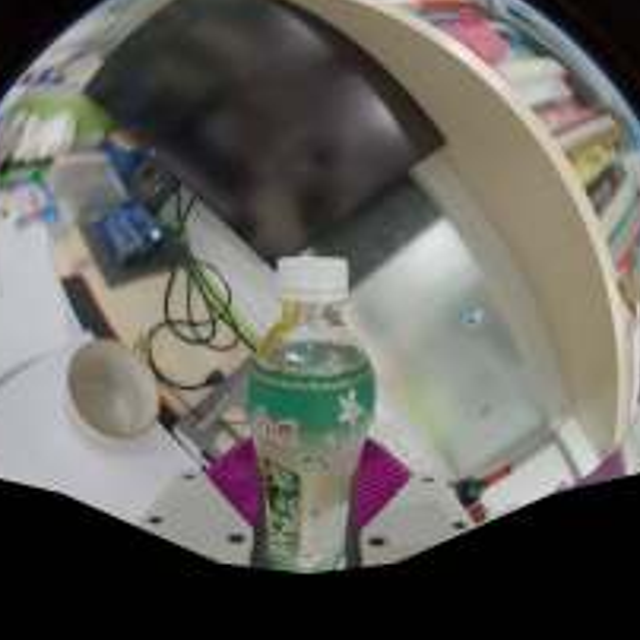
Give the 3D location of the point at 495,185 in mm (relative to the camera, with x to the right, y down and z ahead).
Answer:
(224, -169, 264)

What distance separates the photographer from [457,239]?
0.398m

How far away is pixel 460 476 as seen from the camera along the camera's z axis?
52.6cm

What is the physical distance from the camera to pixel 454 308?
0.434m

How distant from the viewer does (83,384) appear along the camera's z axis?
18.9 centimetres

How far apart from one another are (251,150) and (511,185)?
1.074 ft

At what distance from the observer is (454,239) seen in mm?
400

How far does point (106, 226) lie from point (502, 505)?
897mm

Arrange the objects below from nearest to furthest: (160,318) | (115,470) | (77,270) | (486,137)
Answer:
(115,470), (486,137), (77,270), (160,318)

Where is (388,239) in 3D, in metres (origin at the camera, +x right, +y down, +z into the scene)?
(0.111, -0.130, 0.426)

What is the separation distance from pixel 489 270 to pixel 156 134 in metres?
0.561

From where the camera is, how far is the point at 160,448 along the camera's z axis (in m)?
0.239

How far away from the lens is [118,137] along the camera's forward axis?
320 millimetres

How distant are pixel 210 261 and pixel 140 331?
0.652 feet

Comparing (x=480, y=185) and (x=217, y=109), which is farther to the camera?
(x=480, y=185)

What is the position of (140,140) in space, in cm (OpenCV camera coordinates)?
(-26.6, -27.3, 28.1)

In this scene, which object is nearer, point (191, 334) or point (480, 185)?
point (480, 185)

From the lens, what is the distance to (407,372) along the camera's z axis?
48.4cm

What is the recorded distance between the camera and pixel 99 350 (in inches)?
6.95

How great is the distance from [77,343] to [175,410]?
147 millimetres

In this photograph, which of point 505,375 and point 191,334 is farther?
point 505,375

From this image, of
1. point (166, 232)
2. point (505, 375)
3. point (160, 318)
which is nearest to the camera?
point (160, 318)

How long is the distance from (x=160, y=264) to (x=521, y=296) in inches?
24.44
